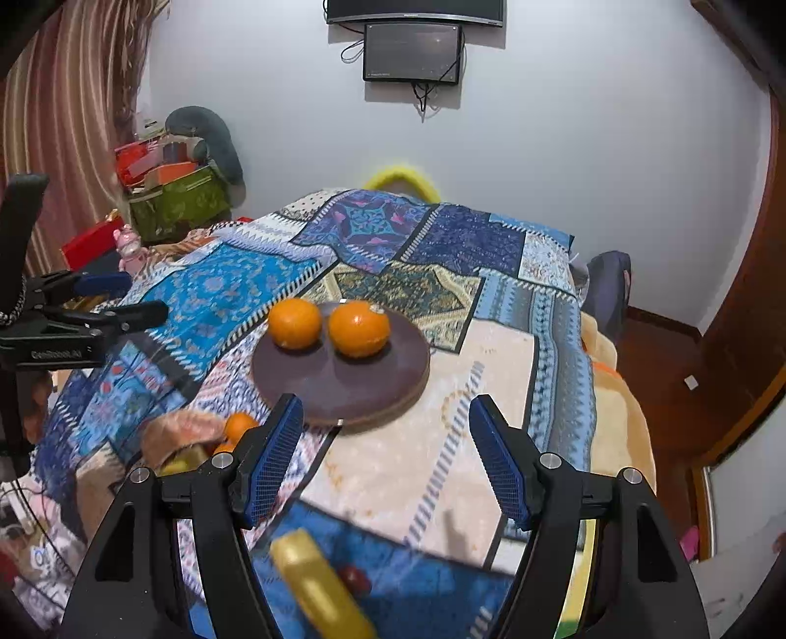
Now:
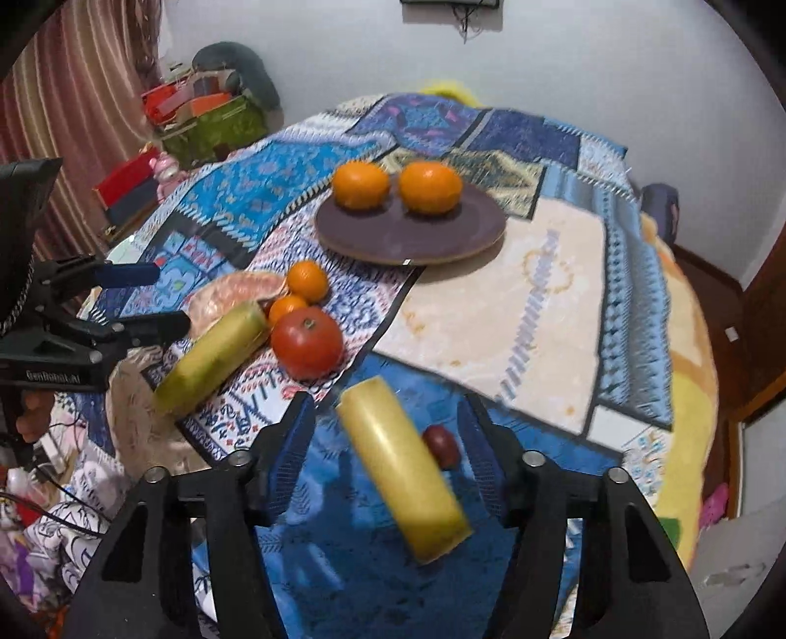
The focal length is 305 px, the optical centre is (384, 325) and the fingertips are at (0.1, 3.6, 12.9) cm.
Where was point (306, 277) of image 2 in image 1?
[241, 427]
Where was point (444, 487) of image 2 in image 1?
[355, 610]
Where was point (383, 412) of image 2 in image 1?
[303, 558]
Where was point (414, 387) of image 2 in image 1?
[333, 533]
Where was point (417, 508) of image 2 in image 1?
[333, 625]
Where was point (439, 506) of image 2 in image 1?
[350, 625]
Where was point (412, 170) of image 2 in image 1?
[342, 314]
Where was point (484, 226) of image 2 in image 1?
[408, 371]
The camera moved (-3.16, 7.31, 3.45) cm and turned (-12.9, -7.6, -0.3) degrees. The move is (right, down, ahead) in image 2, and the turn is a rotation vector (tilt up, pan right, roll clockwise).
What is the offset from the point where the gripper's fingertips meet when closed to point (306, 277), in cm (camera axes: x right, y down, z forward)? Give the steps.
In image 1: (241, 427)
Lens distortion: too large to triangulate
Depth by eye: about 23.1 cm
Right of the camera: about -6.1 cm
Down from the camera: about -3.8 cm
From the fingertips = (right, down, depth) - fingertips = (-6.1, -3.8, 23.1) - (0.1, 3.6, 12.9) = (-6.2, -7.4, 10.2) cm
Between the fingers? no
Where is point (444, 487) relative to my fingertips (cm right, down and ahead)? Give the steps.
In image 1: (355, 610)
Lens distortion: too large to triangulate
Depth by eye: about 14.1 cm
Right of the camera: about 3.1 cm
Down from the camera: about 8.5 cm
From the fingertips = (right, down, depth) - fingertips = (3.1, 8.5, 14.1) - (0.1, 3.6, 12.9) = (3.0, 4.9, 1.2) cm
Between the fingers? no
